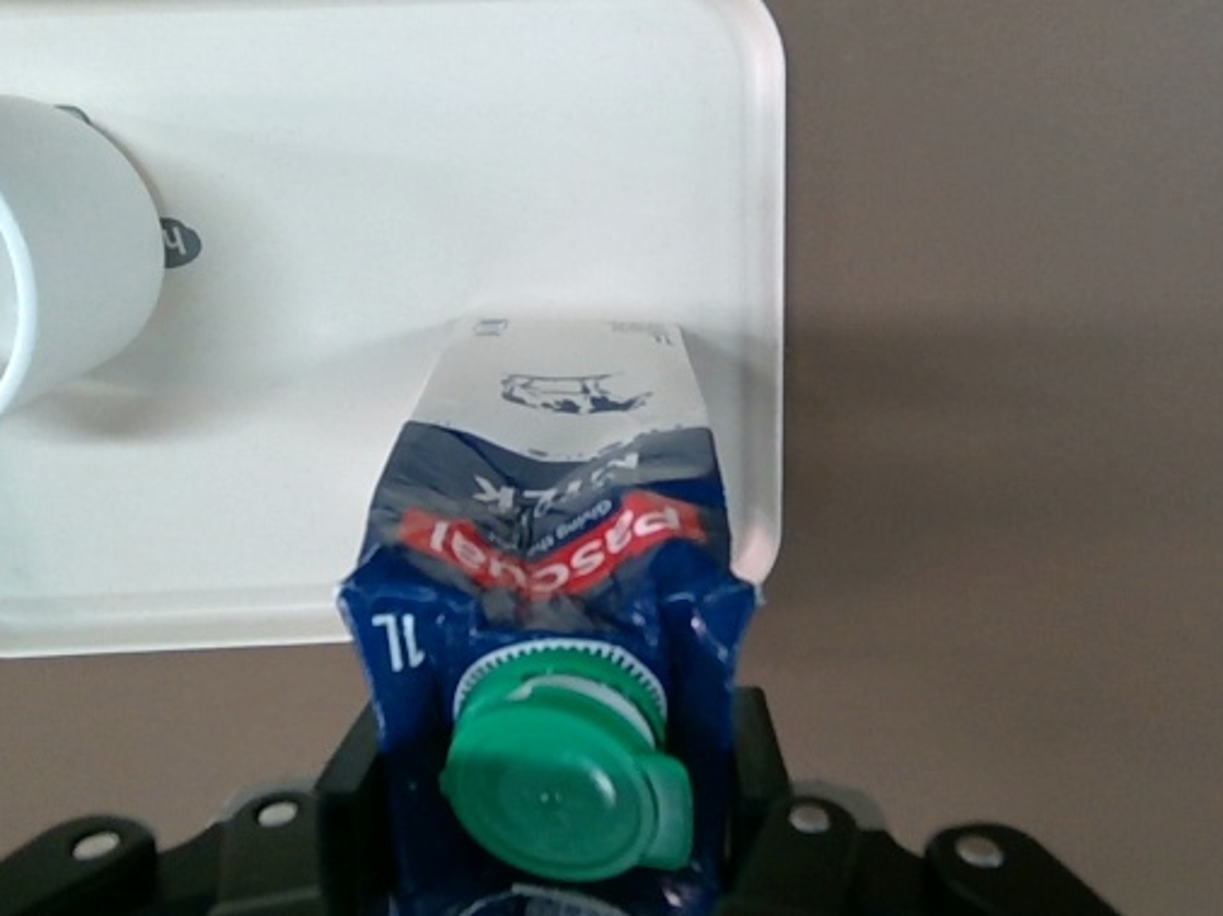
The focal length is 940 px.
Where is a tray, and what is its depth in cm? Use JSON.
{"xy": [385, 153], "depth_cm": 29.8}
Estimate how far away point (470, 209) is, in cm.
30.4
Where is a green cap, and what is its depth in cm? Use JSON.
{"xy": [559, 779], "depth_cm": 12.6}
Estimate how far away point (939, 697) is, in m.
0.36
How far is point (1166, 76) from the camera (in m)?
0.30
